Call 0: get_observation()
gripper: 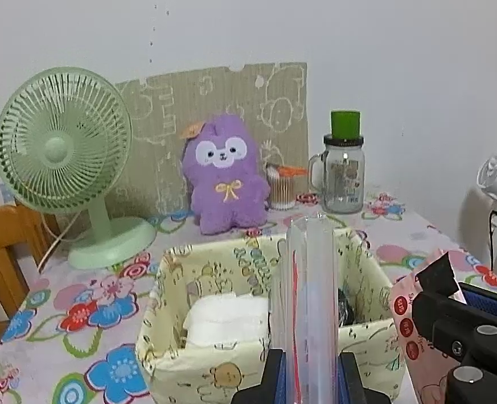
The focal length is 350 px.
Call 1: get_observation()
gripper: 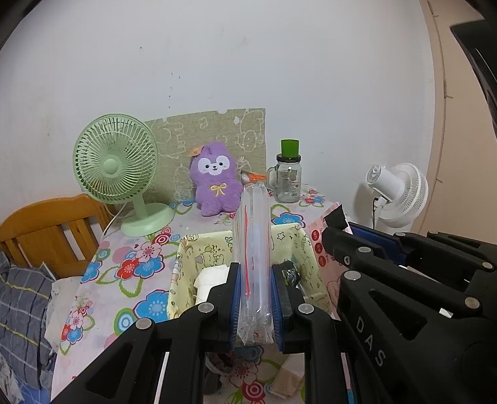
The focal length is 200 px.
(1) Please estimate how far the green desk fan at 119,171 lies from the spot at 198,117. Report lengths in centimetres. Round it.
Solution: Best guess: 31 centimeters.
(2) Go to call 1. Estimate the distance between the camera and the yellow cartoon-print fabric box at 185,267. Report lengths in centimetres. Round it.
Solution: I'd say 27 centimeters.
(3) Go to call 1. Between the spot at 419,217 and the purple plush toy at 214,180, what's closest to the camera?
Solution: Going with the purple plush toy at 214,180.
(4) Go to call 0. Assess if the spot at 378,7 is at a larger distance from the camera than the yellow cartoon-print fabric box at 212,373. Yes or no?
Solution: yes
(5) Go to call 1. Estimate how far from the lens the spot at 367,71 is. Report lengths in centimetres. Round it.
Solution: The depth is 61 centimeters.
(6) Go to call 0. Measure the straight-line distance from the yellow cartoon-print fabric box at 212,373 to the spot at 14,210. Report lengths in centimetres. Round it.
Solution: About 63 centimeters apart.
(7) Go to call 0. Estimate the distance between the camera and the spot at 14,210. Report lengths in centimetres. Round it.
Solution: Roughly 62 centimeters.
